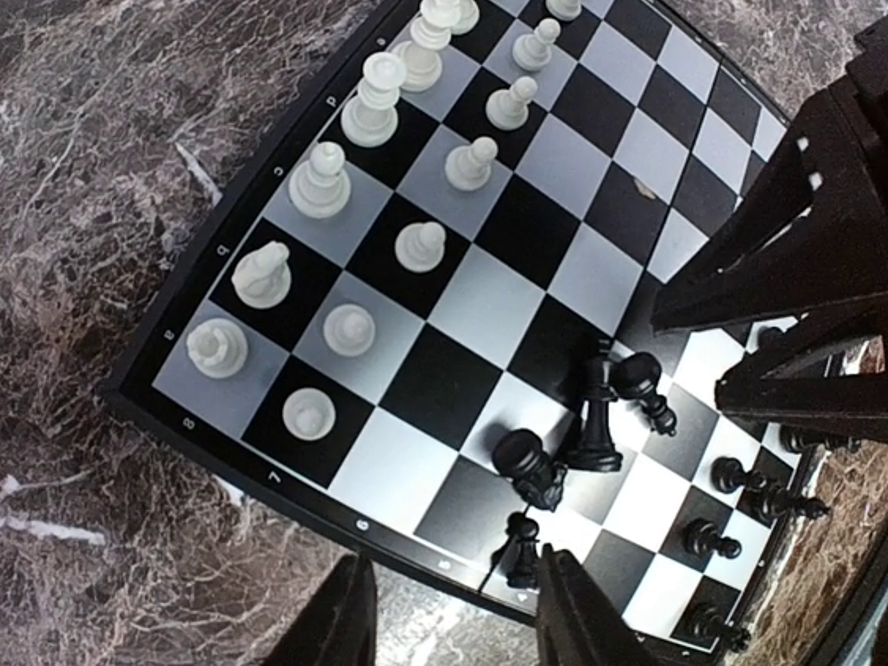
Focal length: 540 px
Input: In the gripper frame, what is the left/right and up/down move toward the board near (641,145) in millimetres? Just the number. Positive means right and down.
Output: (79, -56)
Input: Left/right offset of the black pawn near (704,540) with respect to the end effector in millimetres? Just the number. Count right as positive.
Output: 105
Input: if the hand moves 90 millimeters straight ahead, does it still fall short of the board
Output: Yep.
Input: Tool tip moves 30 millimeters along its heading. Still short of the black pawn near (704,540) afterwards?
Output: Yep.
